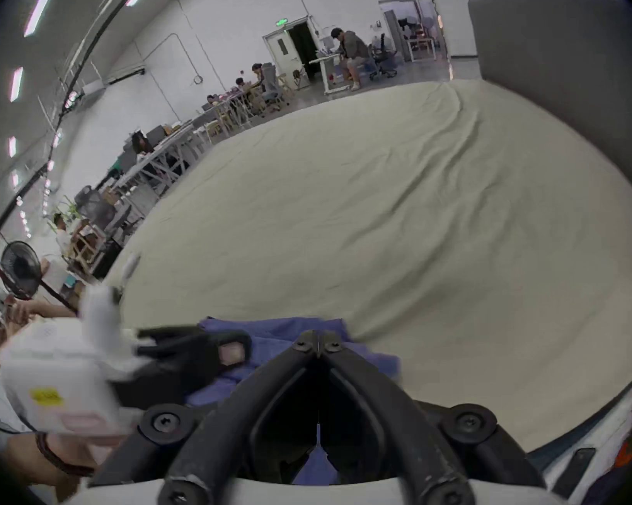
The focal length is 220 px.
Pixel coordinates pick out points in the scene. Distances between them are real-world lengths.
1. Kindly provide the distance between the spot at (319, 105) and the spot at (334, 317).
about 1243 millimeters
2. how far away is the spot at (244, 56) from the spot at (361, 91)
about 4604 millimeters
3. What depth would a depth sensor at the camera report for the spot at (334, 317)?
about 288 millimeters
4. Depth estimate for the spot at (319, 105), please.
about 1093 millimeters
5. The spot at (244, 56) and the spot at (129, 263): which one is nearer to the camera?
the spot at (129, 263)
